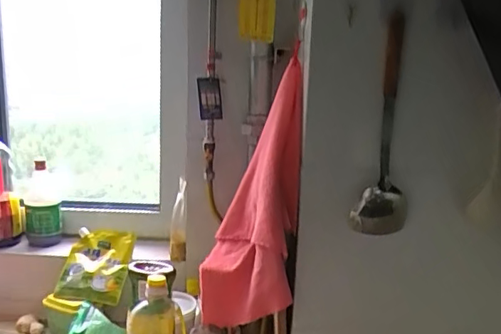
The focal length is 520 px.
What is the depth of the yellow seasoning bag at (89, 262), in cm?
129.6
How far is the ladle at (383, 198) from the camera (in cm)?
86.7
